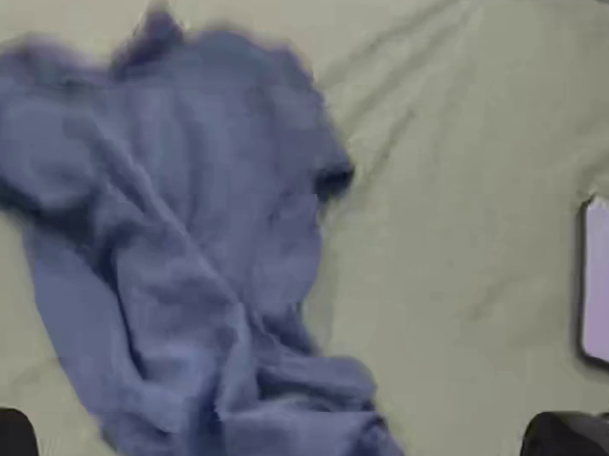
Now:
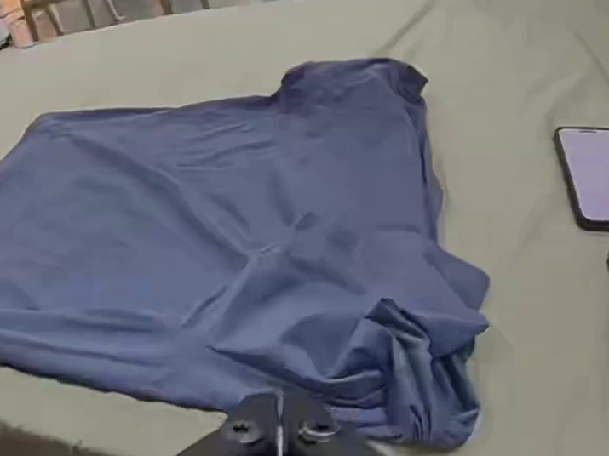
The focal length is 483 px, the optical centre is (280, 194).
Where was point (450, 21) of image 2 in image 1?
[493, 11]
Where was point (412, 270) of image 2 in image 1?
[331, 377]
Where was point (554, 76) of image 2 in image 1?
[601, 120]
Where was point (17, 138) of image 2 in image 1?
out of view
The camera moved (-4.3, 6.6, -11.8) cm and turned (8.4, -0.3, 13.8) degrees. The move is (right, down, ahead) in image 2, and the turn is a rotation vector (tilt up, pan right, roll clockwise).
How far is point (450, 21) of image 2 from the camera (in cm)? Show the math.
In image 1: (493, 11)
Lens distortion: too large to triangulate
Estimated depth ≈ 84.3 cm
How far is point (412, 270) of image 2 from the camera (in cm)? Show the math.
In image 1: (331, 377)
Lens distortion: too large to triangulate
Estimated depth ≈ 34.6 cm
